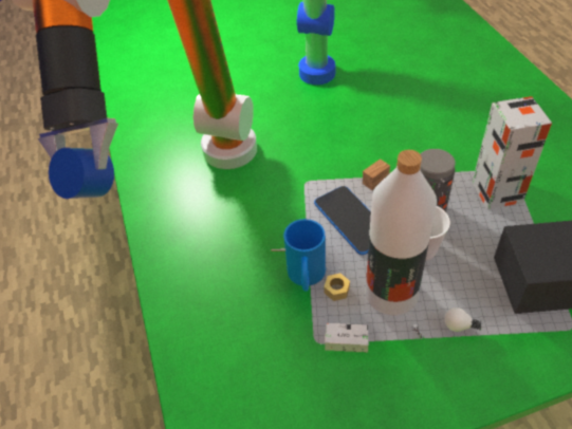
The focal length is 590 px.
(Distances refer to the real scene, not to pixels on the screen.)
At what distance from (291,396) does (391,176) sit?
36.1 cm

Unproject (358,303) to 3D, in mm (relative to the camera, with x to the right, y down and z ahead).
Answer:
(121, 148, 970)

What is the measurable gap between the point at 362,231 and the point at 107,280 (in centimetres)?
102.5

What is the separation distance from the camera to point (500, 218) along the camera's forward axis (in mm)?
1070

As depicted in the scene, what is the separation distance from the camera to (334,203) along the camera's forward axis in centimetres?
110.7

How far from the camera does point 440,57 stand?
4.616 feet

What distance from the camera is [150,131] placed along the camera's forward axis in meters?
1.290

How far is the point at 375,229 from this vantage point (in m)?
0.823

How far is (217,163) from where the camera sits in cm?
118.6

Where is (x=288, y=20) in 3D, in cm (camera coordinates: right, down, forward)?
(0.6, -51.8, 155.6)

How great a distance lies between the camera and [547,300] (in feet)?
2.994

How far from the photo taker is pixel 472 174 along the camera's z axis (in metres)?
1.145

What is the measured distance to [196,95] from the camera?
1.365 m

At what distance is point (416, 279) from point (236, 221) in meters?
0.372

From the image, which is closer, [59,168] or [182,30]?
[59,168]

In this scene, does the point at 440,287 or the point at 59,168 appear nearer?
the point at 59,168

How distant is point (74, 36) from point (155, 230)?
477mm

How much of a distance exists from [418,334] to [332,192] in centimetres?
33.0

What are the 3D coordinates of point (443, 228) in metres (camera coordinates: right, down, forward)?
(0.268, 0.024, 0.993)

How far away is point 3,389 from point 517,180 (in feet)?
4.584
